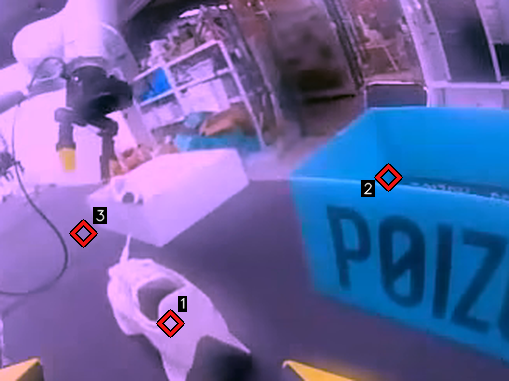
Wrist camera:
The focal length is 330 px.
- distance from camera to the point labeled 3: 35.9 inches
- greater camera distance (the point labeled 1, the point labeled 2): The point labeled 2
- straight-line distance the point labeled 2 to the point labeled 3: 33.9 inches
